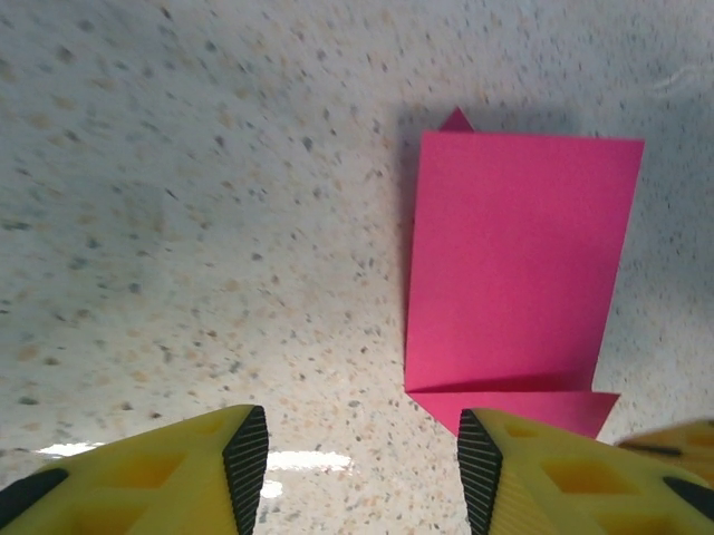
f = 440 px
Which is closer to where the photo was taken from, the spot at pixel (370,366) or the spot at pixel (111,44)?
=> The spot at pixel (111,44).
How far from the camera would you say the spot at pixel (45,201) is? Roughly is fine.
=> It's roughly 108 millimetres from the lens.
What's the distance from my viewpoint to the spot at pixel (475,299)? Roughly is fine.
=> It's roughly 170 millimetres from the lens.
